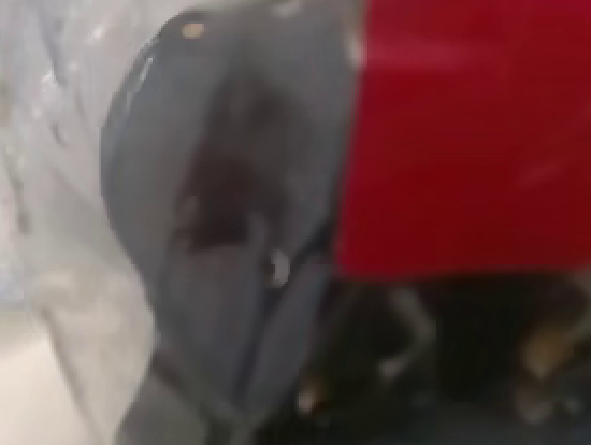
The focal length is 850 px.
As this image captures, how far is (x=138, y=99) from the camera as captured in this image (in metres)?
0.215

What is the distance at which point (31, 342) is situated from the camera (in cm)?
20.6

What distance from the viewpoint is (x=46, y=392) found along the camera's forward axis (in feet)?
0.637

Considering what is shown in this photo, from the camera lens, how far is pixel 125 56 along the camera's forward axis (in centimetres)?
21.8

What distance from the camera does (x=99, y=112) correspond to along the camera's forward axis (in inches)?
8.44

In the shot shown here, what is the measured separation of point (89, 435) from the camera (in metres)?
0.185
